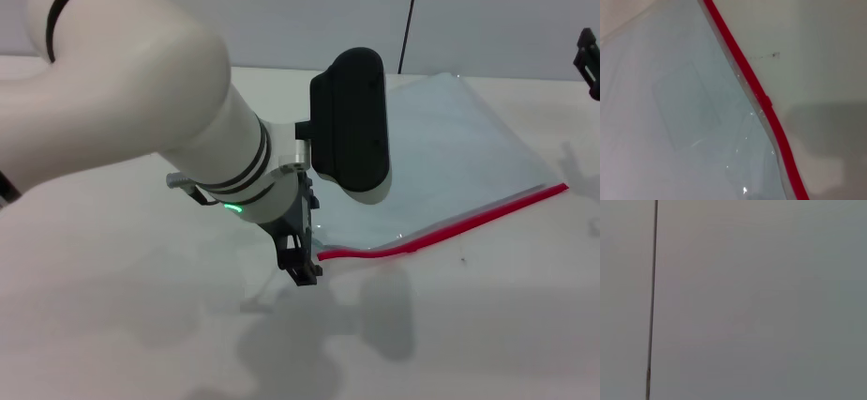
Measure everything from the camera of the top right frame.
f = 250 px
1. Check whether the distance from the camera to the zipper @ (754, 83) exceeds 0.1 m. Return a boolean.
True
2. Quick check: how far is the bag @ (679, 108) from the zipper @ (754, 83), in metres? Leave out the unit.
0.095
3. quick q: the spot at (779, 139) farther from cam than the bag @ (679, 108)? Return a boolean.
False
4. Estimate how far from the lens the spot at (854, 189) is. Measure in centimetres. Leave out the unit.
22.2
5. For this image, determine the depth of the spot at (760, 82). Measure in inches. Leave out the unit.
11.0
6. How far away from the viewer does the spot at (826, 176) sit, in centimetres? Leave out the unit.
23.3
